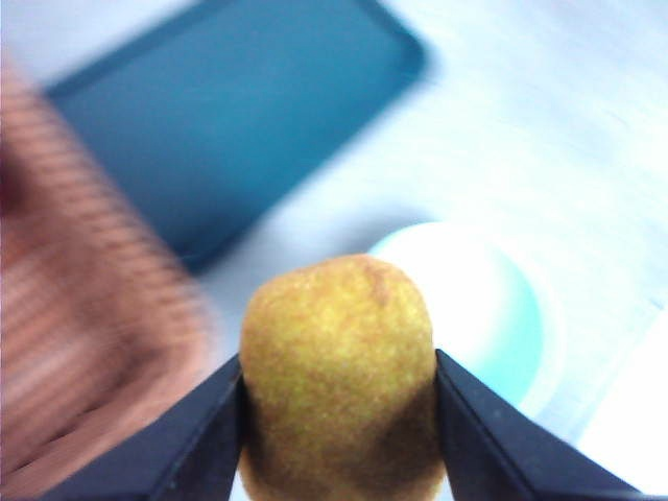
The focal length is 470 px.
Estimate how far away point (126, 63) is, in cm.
33.2
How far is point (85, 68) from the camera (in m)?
0.325
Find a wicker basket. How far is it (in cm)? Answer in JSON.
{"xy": [105, 334], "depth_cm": 27.6}
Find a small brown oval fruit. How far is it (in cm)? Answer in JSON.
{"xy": [339, 360], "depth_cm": 9.6}
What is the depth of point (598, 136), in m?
0.392
